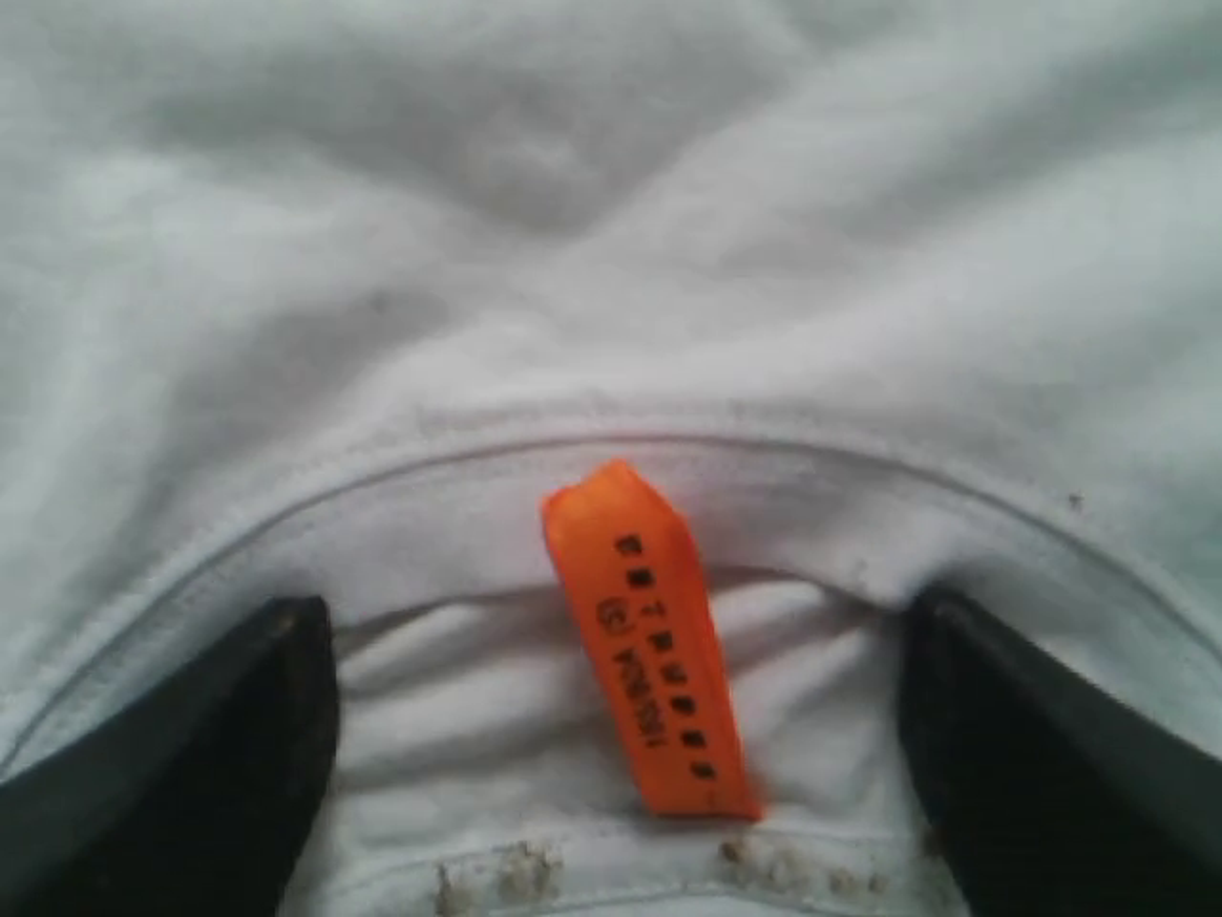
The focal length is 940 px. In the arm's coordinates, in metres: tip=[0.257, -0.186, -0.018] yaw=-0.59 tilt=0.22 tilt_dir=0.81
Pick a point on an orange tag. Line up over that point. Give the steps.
Orange tag: at (625, 558)
Spot straight below the gripper: (620, 666)
Error right in the picture ≈ -0.001 m
Error up in the picture ≈ 0.019 m
Picture right, in the arm's axes = (cos(yaw), sin(yaw)) = (cos(-0.59), sin(-0.59)) = (0.831, -0.556)
Picture up, in the arm's axes = (-sin(yaw), cos(yaw)) = (0.556, 0.831)
Move = error right × picture right + error up × picture up = -0.001 × (0.831, -0.556) + 0.019 × (0.556, 0.831) = (0.010, 0.016) m
Target = tip + move = (0.257, -0.186) + (0.010, 0.016) = (0.267, -0.170) m
Distance to move = √(0.010² + 0.016²) = 0.019 m
Lined up before the move (within 0.02 m)? 0.019 < 0.02, so yes
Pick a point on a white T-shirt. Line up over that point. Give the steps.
White T-shirt: at (363, 268)
Spot straight below the gripper: (620, 666)
Error right in the picture ≈ -0.030 m
Error up in the picture ≈ 0.050 m
Picture right, in the arm's axes = (cos(yaw), sin(yaw)) = (cos(-0.59), sin(-0.59)) = (0.831, -0.556)
Picture up, in the arm's axes = (-sin(yaw), cos(yaw)) = (0.556, 0.831)
Move = error right × picture right + error up × picture up = -0.030 × (0.831, -0.556) + 0.050 × (0.556, 0.831) = (0.003, 0.058) m
Target = tip + move = (0.257, -0.186) + (0.003, 0.058) = (0.260, -0.128) m
Distance to move = √(0.003² + 0.058²) = 0.058 m
Lined up before the move (within 0.02 m)? 0.058 ≥ 0.02, so no
